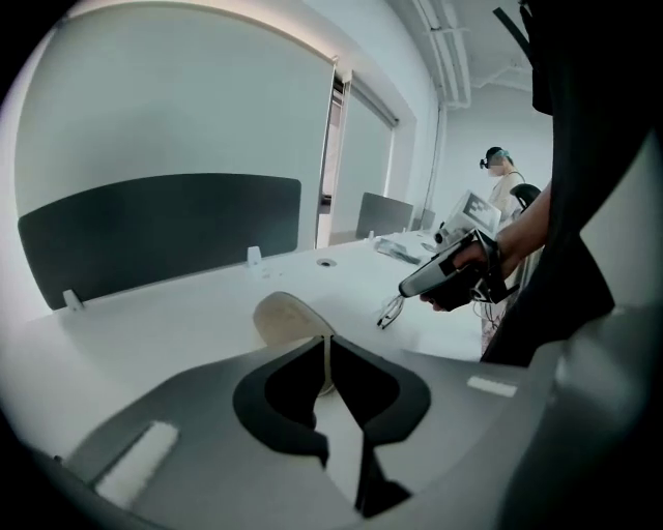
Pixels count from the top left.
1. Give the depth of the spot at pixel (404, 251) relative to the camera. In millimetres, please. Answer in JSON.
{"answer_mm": 704}
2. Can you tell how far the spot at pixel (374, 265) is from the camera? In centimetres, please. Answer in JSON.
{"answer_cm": 55}
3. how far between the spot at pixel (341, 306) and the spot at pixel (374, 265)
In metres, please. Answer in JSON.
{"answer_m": 0.27}
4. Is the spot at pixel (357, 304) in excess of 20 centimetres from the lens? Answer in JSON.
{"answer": true}
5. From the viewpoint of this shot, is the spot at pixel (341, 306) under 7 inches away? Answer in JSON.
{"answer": false}
